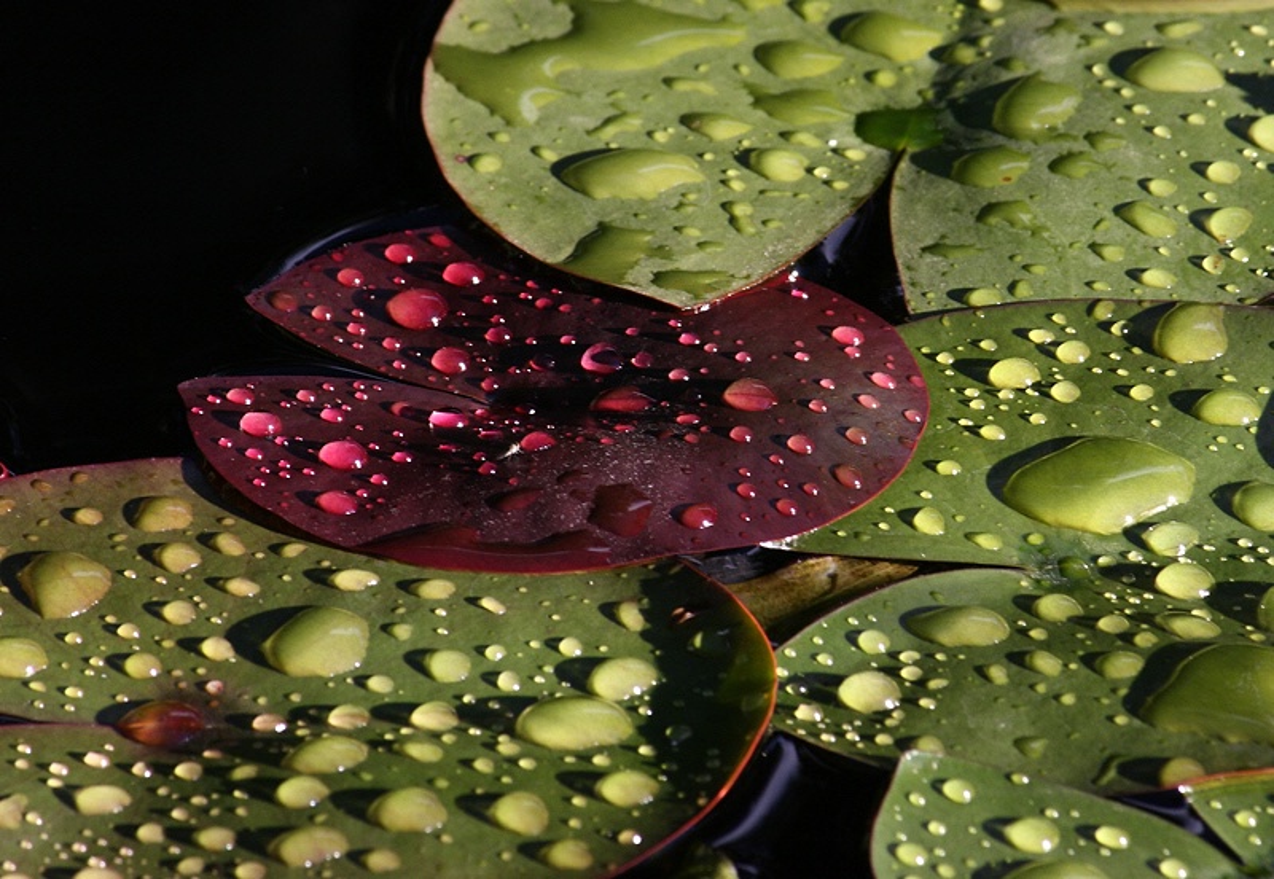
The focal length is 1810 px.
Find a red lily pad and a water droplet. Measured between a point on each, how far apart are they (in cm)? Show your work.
Red lily pad: pixel (558, 414), depth ≈ 22.8 cm
Water droplet: pixel (1101, 484), depth ≈ 22.3 cm
Gap across the image ≈ 6.8 cm
Depth gap = 22.8 − 22.3 = 0.5 cm
Straight-line distance = √(gap across the image² + depth gap²) = √(6.8² + 0.5²) = 6.8 cm
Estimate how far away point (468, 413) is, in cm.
22.8
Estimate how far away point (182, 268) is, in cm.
25.7
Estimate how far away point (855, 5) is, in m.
0.290
